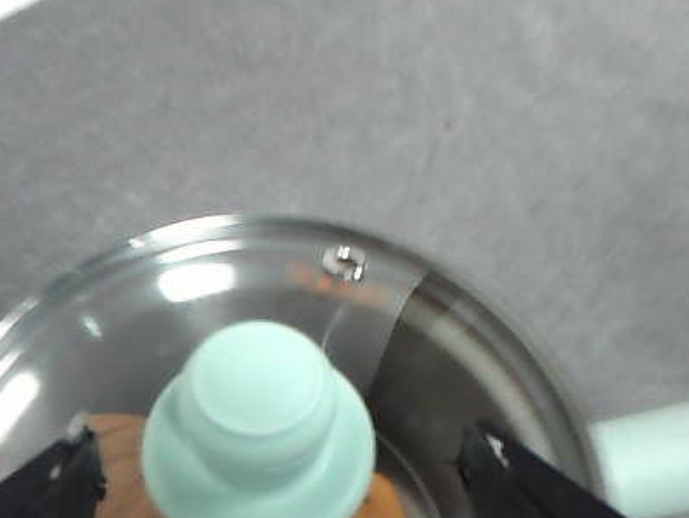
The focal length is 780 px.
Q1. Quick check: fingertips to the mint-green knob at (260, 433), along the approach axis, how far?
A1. ~2.2 centimetres

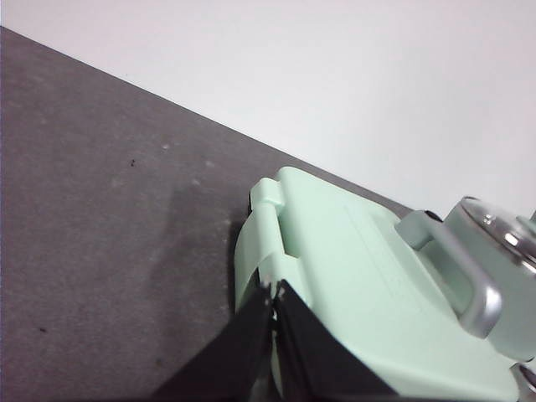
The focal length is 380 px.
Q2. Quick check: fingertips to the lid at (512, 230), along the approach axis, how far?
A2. ~23.9 centimetres

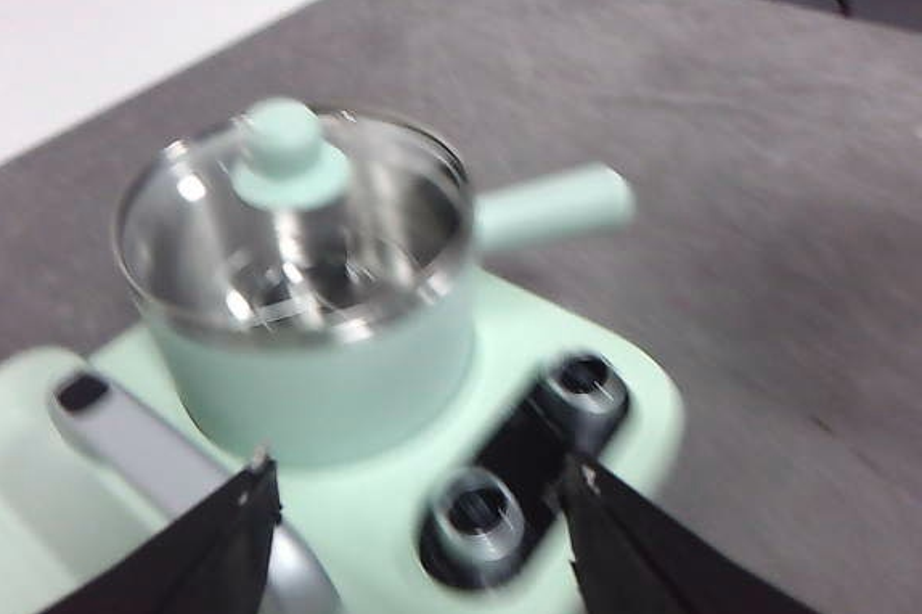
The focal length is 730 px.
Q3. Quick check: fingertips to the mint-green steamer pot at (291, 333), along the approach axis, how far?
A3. ~14.2 centimetres

